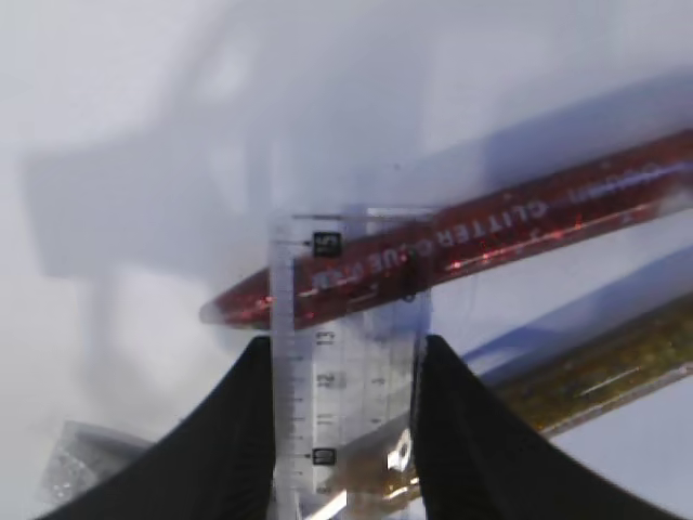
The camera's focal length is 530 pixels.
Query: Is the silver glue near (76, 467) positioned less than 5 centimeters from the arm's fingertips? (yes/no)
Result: No.
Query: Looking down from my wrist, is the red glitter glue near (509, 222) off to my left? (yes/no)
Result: No.
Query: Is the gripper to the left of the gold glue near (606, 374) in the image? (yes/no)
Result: Yes.
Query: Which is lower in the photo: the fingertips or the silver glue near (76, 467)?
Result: The silver glue near (76, 467).
